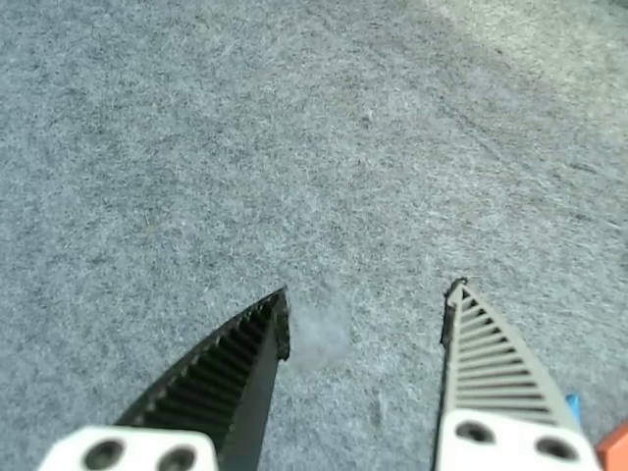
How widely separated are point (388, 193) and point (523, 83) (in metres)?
0.097

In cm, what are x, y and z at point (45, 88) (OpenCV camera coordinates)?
(-14.2, -7.8, 23.6)

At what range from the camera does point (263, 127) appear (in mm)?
225

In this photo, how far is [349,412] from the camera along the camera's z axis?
0.574 feet

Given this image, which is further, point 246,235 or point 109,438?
point 246,235

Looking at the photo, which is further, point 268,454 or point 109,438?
point 268,454

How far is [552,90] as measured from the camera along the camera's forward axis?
230mm

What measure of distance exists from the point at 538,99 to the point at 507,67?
0.080 feet

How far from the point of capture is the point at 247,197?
0.211 m

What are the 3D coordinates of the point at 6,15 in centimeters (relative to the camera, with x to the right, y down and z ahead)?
(-17.9, -12.8, 25.6)

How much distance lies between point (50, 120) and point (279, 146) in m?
0.119

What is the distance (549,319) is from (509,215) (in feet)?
0.159

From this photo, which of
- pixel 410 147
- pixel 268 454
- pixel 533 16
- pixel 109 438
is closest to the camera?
pixel 109 438

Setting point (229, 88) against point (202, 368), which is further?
point (229, 88)

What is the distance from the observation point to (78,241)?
0.204 m

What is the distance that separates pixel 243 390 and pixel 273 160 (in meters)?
0.140

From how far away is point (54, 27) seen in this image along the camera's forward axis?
0.251 meters

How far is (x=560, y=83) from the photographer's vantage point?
23.1 cm

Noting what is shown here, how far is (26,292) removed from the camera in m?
0.195

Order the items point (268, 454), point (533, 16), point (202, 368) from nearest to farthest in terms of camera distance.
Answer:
point (202, 368), point (268, 454), point (533, 16)

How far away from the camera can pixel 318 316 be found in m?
0.189

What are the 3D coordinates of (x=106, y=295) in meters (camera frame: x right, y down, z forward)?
(-0.090, 0.027, 0.195)

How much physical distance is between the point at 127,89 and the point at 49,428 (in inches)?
6.48
